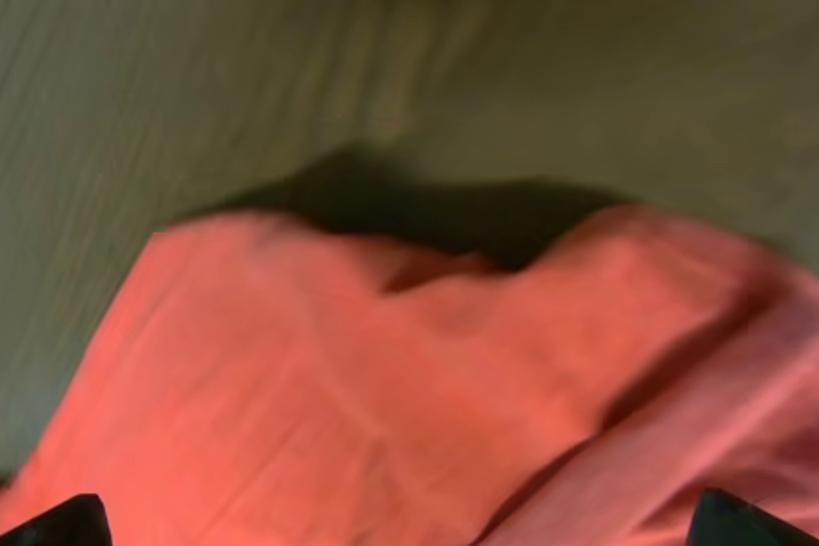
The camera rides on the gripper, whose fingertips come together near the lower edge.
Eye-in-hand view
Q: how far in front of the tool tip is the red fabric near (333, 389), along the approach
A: Around 0.180 m forward.
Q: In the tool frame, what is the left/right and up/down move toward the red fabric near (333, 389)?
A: It's 0.031 m left and 0.079 m down.
